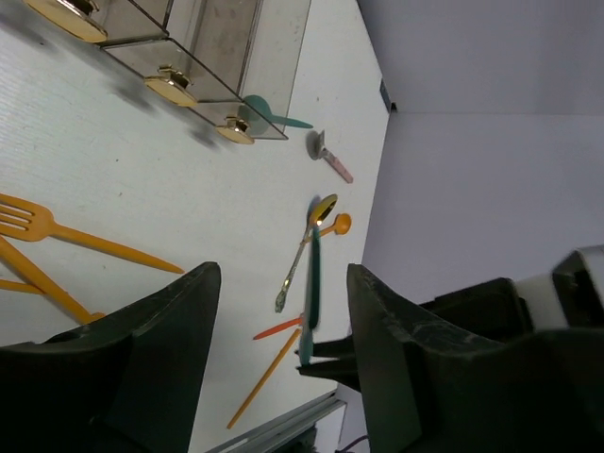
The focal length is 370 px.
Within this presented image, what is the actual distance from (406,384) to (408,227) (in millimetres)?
885

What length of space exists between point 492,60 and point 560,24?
0.126 m

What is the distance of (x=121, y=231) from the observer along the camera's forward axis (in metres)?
0.282

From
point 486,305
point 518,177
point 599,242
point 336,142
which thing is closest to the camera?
point 486,305

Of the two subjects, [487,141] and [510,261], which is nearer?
[510,261]

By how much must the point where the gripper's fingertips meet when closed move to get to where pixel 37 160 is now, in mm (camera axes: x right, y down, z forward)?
(-152, -59, 74)

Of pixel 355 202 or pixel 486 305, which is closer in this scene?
pixel 486 305

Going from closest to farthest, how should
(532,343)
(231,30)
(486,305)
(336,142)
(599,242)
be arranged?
(532,343) → (486,305) → (231,30) → (336,142) → (599,242)

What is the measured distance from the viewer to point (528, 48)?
66.9 centimetres

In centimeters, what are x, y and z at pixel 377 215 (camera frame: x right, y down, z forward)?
(21.2, -3.7, 95.0)

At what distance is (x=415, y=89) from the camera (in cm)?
86.5

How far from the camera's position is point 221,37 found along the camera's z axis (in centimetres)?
30.9

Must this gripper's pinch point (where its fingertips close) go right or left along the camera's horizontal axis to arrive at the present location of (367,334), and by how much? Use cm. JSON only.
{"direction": "right", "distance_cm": 2.6}

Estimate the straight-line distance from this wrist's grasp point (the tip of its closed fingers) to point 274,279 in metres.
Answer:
0.361

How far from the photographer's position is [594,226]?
0.758 meters

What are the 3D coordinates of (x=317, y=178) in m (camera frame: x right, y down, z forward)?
(0.036, -0.081, 0.587)

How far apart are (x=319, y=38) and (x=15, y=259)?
472 millimetres

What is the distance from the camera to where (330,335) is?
29.23 inches

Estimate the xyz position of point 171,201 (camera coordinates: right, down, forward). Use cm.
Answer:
(-10.8, -2.5, 32.3)

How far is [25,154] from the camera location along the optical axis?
0.711 feet

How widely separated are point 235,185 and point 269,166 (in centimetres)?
7.2

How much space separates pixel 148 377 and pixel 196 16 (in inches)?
12.83

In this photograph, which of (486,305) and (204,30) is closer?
(486,305)

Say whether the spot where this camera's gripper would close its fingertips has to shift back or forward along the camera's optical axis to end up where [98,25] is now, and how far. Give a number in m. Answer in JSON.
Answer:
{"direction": "forward", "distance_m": 0.049}

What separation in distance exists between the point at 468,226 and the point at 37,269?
84.5 cm

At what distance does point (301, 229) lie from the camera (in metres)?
0.558

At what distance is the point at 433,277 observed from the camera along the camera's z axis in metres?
0.867
